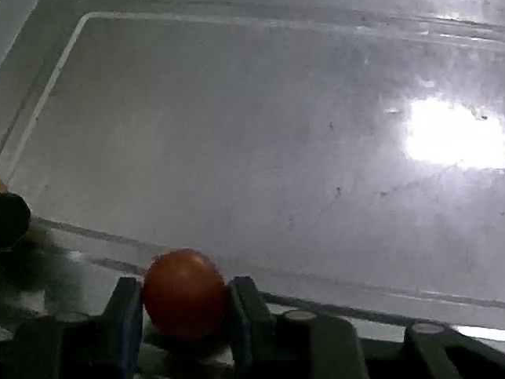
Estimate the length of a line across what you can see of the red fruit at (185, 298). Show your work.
Actual size ≈ 2.2 cm
Edges: (185, 249), (185, 340)
Size in pixels = 340 − 249 = 91 px
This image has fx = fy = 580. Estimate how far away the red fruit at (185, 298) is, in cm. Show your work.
Distance from the camera = focal length × actual size ÷ size in pixels = 580 × 2.2 ÷ 91 = 14.0 cm
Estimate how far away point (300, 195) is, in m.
0.182
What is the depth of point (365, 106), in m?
0.191
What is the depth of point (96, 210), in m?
0.199
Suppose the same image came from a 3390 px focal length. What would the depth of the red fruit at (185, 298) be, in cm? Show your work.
Distance from the camera = focal length × actual size ÷ size in pixels = 3390 × 2.2 ÷ 91 = 82.0 cm
